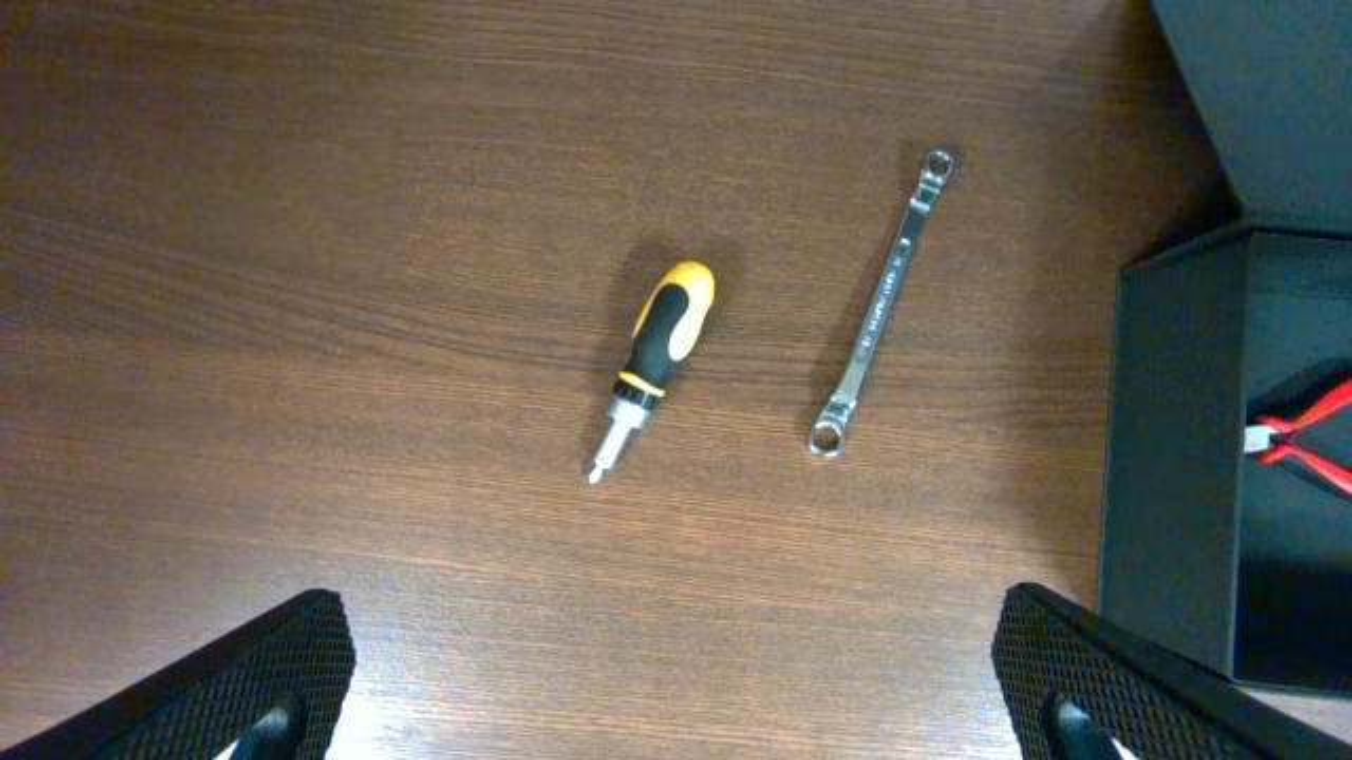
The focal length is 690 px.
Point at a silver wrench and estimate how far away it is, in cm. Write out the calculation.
Position in the image: (936, 169)
Endpoints: (819, 455), (946, 153)
Size in the image = sqrt((946 - 819)^2 + (455 - 153)^2) = 328 px
Real size: about 16.8 cm
Depth = focal length * real size / size in the image = 690 * 16.8 / 328 = 35.3 cm
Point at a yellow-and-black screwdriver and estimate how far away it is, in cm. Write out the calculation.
Position in the image: (668, 326)
Endpoints: (590, 482), (699, 265)
Size in the image = sqrt((699 - 590)^2 + (482 - 265)^2) = 243 px
Real size: about 12.1 cm
Depth = focal length * real size / size in the image = 690 * 12.1 / 243 = 34.4 cm
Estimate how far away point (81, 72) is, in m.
0.379
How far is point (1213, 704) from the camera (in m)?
0.061
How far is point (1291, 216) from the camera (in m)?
0.269
